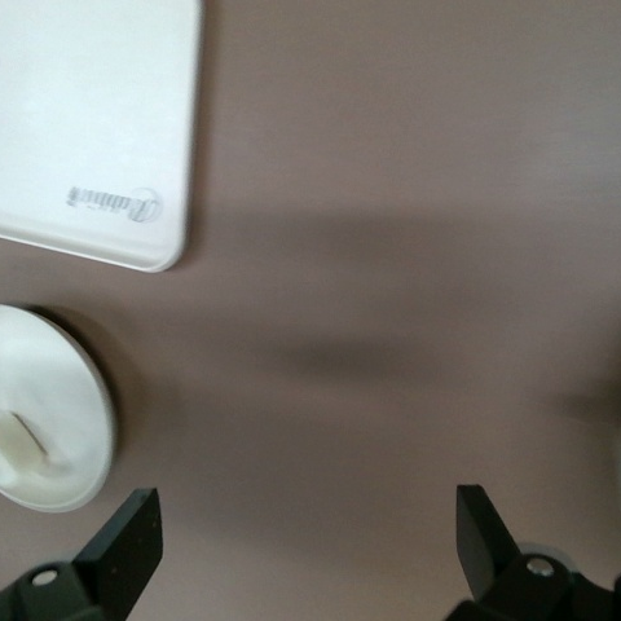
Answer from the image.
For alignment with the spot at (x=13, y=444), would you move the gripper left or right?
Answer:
left
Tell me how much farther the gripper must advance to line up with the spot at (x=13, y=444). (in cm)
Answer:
approx. 30.6 centimetres
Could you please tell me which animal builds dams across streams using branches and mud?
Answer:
Beavers build dams across streams using branches and mud.
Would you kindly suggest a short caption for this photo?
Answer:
White items on a brownish surface, seen between gripper fingers
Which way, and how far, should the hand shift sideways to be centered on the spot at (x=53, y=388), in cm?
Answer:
25.1 centimetres to the left
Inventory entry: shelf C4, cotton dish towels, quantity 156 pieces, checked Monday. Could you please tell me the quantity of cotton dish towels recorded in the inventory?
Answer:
156 pieces
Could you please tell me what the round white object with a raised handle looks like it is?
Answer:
A lid with a knob
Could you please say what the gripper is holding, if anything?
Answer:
The gripper doesn't appear to be holding anything.
